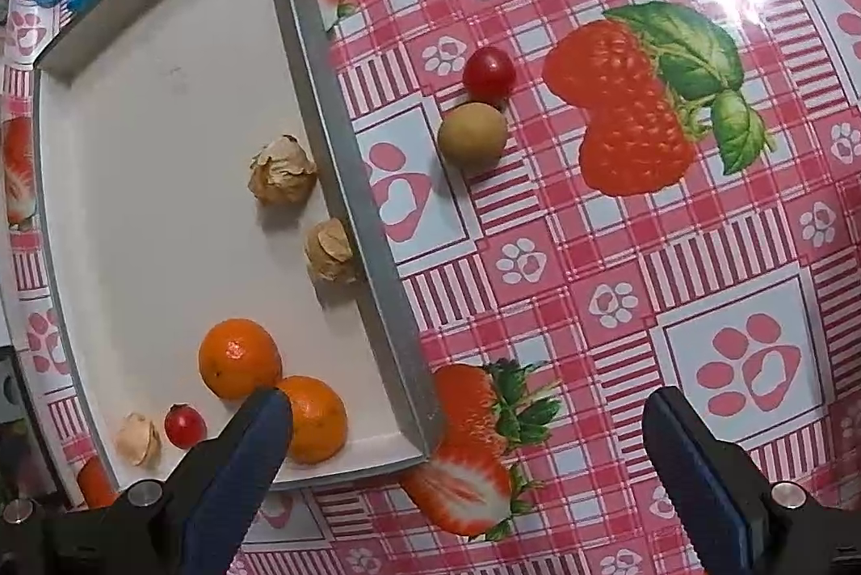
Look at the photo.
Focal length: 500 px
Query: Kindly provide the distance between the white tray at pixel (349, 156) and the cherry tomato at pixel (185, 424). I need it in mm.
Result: 164 millimeters
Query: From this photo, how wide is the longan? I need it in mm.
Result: 27 millimeters
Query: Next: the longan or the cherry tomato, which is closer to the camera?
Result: the longan
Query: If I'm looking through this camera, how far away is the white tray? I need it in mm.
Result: 198 millimeters
